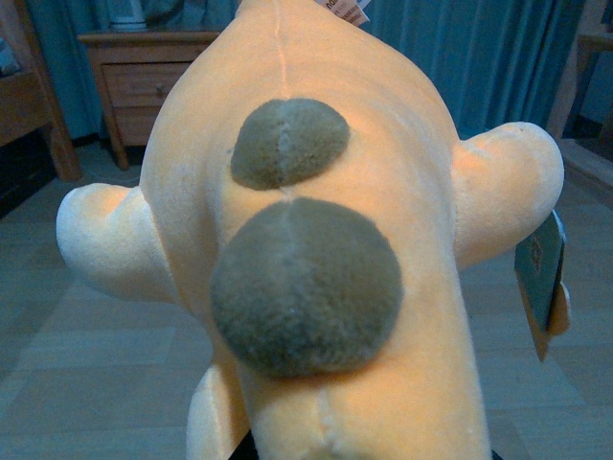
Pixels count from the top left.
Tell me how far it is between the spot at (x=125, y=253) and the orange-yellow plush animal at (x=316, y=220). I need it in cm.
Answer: approx. 8.2 cm
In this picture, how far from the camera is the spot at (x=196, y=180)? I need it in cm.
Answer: approx. 9.7 cm
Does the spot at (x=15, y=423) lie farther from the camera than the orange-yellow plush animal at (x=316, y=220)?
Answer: yes
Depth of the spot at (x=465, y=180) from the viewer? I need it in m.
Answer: approx. 0.118 m
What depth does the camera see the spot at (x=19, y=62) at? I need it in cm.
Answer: approx. 130.7 cm
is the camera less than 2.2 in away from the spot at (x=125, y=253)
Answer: no
